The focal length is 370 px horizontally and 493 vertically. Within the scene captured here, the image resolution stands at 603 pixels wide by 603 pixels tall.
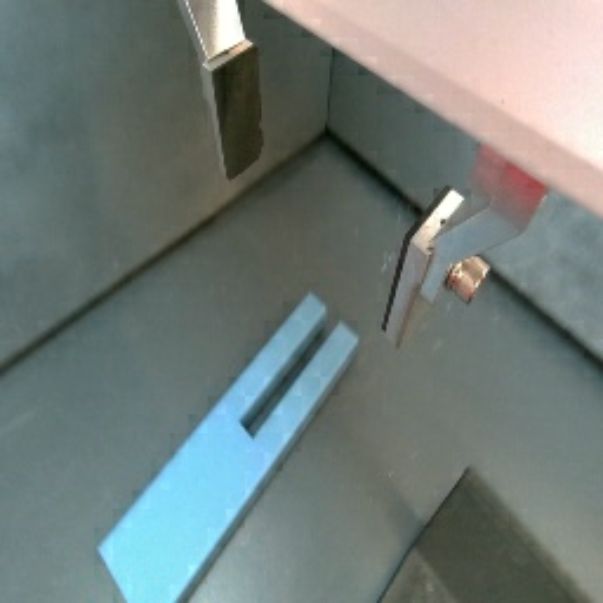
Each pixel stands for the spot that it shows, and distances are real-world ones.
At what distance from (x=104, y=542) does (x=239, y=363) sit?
97mm

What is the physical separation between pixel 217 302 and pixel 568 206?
0.762 feet

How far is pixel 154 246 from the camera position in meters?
0.253

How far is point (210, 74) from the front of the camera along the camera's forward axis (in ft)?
0.425

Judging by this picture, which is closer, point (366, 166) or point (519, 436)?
point (519, 436)

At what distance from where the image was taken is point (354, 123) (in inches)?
12.17

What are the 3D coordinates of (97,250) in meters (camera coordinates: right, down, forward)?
(-0.127, -0.024, 0.235)

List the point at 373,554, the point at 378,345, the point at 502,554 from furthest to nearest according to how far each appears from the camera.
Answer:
the point at 378,345
the point at 373,554
the point at 502,554

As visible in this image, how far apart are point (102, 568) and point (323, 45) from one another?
0.317 m

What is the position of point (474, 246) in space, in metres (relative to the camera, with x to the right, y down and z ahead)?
(0.047, -0.011, 0.096)

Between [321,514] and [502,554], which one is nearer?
[502,554]

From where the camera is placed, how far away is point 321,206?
291mm

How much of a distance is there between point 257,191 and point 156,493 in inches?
7.28

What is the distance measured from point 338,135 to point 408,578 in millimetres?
254

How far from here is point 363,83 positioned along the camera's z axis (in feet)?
1.000

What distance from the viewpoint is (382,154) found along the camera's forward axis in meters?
0.296

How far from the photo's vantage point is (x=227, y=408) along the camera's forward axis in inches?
7.77

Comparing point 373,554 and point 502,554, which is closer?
point 502,554

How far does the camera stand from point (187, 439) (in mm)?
205

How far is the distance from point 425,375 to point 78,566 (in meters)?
0.201

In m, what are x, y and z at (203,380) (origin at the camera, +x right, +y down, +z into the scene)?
(-0.055, 0.036, 0.221)

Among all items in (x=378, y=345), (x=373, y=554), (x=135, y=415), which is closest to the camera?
(x=373, y=554)

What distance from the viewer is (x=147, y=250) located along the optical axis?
0.251 metres
